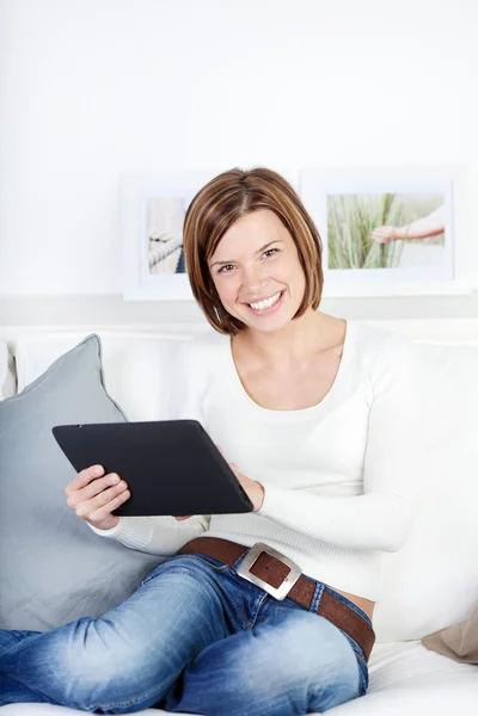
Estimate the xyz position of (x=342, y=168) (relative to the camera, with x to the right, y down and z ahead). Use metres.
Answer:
(0.25, -0.46, 2.17)

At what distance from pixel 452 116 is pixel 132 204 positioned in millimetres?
806

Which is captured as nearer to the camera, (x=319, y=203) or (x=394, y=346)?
(x=394, y=346)

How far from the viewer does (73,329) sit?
2.14 metres

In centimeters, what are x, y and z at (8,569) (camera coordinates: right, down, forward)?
(-40, 37, 157)

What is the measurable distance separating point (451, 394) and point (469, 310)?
0.52 m

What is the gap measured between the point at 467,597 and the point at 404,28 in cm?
135

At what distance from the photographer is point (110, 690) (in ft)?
4.20

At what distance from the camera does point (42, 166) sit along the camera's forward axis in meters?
2.23

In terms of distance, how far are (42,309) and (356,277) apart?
0.77m

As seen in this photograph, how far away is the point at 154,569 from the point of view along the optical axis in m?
1.63

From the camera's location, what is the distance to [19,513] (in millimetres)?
1600

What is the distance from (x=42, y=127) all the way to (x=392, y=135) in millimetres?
860

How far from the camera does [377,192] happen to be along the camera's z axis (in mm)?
2182

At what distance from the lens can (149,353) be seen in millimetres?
1852

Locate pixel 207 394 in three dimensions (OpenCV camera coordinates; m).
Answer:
(-0.06, 0.07, 1.75)

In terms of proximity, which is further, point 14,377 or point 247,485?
point 14,377

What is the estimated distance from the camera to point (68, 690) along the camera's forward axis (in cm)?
128

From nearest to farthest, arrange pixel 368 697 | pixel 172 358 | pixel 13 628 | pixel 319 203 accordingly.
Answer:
pixel 368 697, pixel 13 628, pixel 172 358, pixel 319 203

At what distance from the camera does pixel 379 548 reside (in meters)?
1.50

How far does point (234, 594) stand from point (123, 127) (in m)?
1.22

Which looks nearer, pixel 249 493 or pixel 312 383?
pixel 249 493

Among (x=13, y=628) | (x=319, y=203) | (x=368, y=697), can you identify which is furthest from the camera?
(x=319, y=203)
